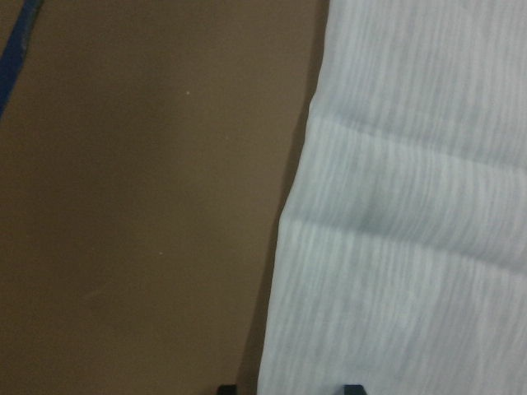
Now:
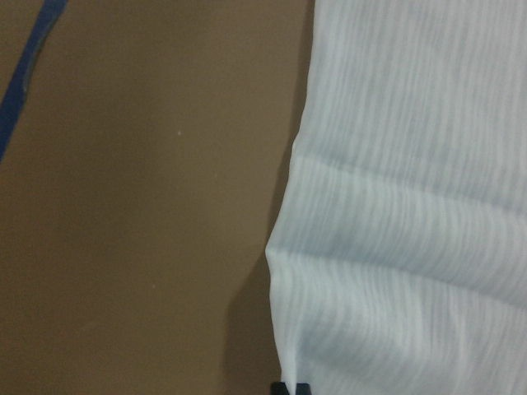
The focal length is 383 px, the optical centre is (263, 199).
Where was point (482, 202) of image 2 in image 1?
[514, 168]
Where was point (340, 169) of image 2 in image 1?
[360, 130]
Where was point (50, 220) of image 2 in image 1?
[51, 185]
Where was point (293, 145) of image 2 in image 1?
[310, 105]
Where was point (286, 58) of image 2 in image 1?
[302, 12]
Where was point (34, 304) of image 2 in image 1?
[35, 272]
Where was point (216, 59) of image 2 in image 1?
[226, 14]
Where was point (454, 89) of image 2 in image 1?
[484, 46]
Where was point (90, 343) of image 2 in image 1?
[94, 314]
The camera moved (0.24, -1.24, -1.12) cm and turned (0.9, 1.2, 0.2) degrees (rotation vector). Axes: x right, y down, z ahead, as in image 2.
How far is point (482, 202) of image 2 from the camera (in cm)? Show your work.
Same point in image 1: (514, 168)
Lens distortion: small
Without the rotation = (514, 168) rotated by (-0.9, -1.2, -0.2) degrees = (502, 174)
Shift in y = 174 - 202 = -28 px
Pixels from centre = 174 - 199 = -25 px
Depth = (focal length * move down - pixels from centre * move ahead) / shift = (383 * (-1.24) - (-25) * (-1.12)) / (-28) = (-474.92 - 28) / (-28) = -502.92 / (-28) = 18.0 cm
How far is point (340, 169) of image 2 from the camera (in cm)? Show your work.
Same point in image 1: (360, 130)
Lens distortion: small
Without the rotation = (360, 130) rotated by (-0.9, -1.2, -0.2) degrees = (351, 136)
Shift in y = 136 - 169 = -33 px
Pixels from centre = 136 - 199 = -63 px
Depth = (focal length * move down - pixels from centre * move ahead) / shift = (383 * (-1.24) - (-63) * (-1.12)) / (-33) = (-474.92 - 70.56) / (-33) = -545.48 / (-33) = 16.5 cm
